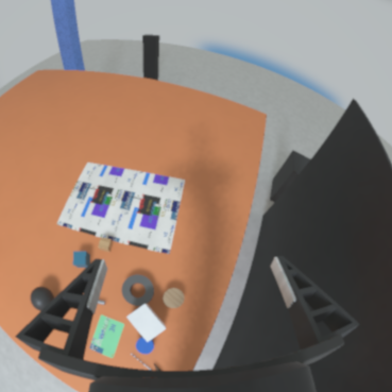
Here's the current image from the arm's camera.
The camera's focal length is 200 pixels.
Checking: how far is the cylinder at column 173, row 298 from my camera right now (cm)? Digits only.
35.4

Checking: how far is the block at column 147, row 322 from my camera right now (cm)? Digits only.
28.6

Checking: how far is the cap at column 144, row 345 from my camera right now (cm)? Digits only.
28.9

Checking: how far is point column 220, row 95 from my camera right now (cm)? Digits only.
230.7

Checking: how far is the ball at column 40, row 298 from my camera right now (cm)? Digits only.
26.5

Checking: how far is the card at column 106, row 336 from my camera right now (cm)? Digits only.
30.1

